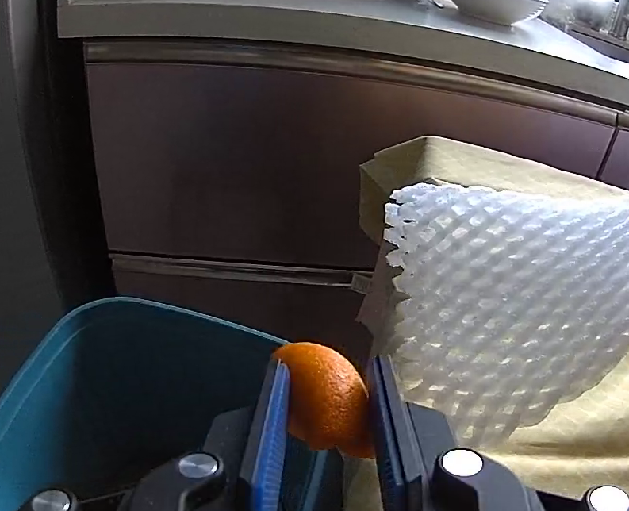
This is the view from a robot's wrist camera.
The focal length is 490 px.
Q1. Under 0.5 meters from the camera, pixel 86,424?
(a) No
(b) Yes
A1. b

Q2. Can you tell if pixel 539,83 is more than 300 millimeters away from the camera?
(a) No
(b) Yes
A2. b

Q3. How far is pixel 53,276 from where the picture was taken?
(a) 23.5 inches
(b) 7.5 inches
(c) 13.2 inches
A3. a

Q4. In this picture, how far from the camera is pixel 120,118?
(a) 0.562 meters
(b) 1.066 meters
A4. a

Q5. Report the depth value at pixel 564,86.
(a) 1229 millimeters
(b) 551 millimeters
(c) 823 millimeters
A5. b

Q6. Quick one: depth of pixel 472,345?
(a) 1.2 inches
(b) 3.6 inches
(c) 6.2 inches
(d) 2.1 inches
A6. c

